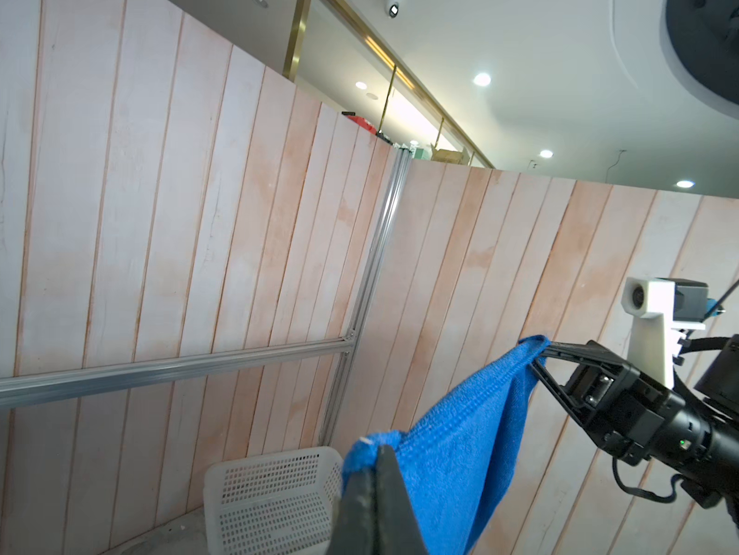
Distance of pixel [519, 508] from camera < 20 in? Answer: No.
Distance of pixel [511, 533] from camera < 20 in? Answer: No.
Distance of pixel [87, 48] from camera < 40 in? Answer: Yes.
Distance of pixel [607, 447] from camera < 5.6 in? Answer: No.
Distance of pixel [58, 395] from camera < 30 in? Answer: Yes.
